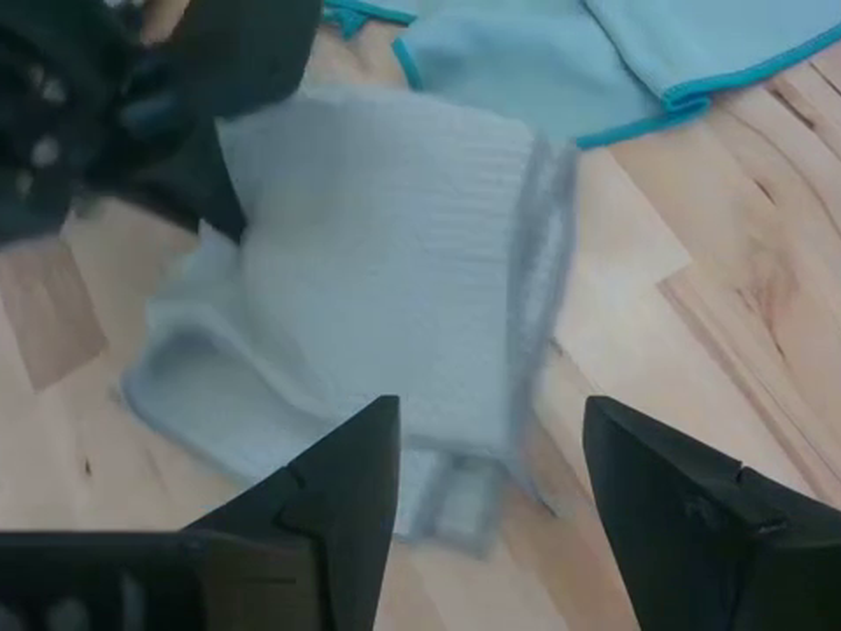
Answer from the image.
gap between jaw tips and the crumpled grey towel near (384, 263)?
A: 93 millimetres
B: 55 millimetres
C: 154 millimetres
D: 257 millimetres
C
